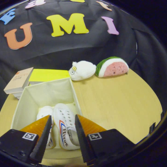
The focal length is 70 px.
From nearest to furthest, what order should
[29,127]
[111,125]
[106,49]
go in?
[29,127], [111,125], [106,49]

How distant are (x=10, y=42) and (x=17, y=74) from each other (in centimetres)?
40.0

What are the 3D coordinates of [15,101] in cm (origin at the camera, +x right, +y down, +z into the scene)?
(-43.0, 14.0, 31.6)

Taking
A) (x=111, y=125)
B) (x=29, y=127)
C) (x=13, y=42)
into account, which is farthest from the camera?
(x=13, y=42)

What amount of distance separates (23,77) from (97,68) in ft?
1.651

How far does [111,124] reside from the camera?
256mm

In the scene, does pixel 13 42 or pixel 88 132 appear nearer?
pixel 88 132

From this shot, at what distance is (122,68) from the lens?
20.23 inches

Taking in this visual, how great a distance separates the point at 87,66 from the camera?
1.565 feet

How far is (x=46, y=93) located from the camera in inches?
10.41

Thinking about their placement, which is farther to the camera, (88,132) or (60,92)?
(60,92)

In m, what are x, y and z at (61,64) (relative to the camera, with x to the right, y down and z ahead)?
(-0.206, -0.207, 0.672)

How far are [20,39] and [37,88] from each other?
60.1 centimetres

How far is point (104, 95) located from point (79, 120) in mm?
315

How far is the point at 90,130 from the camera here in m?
0.087

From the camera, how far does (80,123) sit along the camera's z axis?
109 millimetres

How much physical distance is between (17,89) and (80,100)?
344 mm

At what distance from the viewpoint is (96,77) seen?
553mm

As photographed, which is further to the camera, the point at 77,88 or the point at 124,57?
the point at 124,57

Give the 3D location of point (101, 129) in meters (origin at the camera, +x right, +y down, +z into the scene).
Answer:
(0.033, 0.076, 0.090)

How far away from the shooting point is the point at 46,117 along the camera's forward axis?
11.8 cm

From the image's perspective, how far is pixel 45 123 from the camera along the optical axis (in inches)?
3.73

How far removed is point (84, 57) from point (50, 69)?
1.177ft
